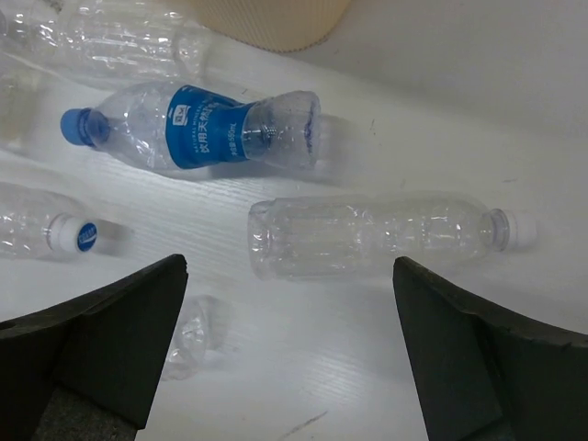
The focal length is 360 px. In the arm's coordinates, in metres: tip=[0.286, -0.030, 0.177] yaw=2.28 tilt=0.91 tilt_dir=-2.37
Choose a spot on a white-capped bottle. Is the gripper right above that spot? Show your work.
White-capped bottle: pixel (303, 238)
Going straight down, the gripper lands at: (310, 246)
Gap right in the picture ≈ -0.006 m
Gap up in the picture ≈ 0.007 m
Picture right, in the arm's axes = (cos(yaw), sin(yaw)) = (cos(2.28), sin(2.28)) = (-0.651, 0.759)
Picture up, in the arm's axes = (-sin(yaw), cos(yaw)) = (-0.759, -0.651)
Move = gap right × picture right + gap up × picture up = -0.006 × (-0.651, 0.759) + 0.007 × (-0.759, -0.651) = (-0.001, -0.009) m
Goal = tip + move = (0.286, -0.030) + (-0.001, -0.009) = (0.285, -0.039) m
Length of the move = √((-0.001)² + (-0.009)²) = 0.009 m
Lined up (within 0.02 m)? 0.009 < 0.02, so yes
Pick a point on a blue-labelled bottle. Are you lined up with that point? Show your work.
Blue-labelled bottle: pixel (162, 126)
Going straight down, the gripper lands at: (310, 246)
Gap right in the picture ≈ -0.107 m
Gap up in the picture ≈ 0.089 m
Picture right, in the arm's axes = (cos(yaw), sin(yaw)) = (cos(2.28), sin(2.28)) = (-0.651, 0.759)
Picture up, in the arm's axes = (-sin(yaw), cos(yaw)) = (-0.759, -0.651)
Move = gap right × picture right + gap up × picture up = -0.107 × (-0.651, 0.759) + 0.089 × (-0.759, -0.651) = (0.002, -0.139) m
Goal = tip + move = (0.286, -0.030) + (0.002, -0.139) = (0.288, -0.169) m
Length of the move = √(0.002² + (-0.139)²) = 0.139 m
Lined up (within 0.02 m)? 0.139 ≥ 0.02, so no
